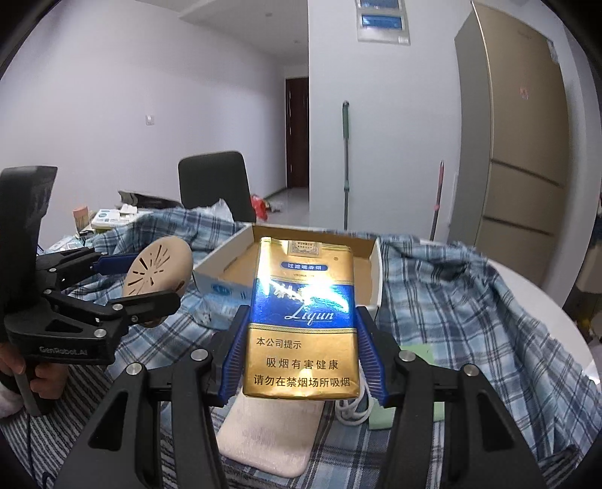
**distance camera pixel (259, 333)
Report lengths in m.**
Approx. 0.101 meters

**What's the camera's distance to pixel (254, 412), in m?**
Approx. 0.151 meters

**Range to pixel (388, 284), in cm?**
Approx. 33.4 centimeters

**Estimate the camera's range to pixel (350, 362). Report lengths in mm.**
Approx. 94 millimeters

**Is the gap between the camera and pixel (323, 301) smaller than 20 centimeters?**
Yes

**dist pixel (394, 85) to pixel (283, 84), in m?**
Approx. 3.265 meters

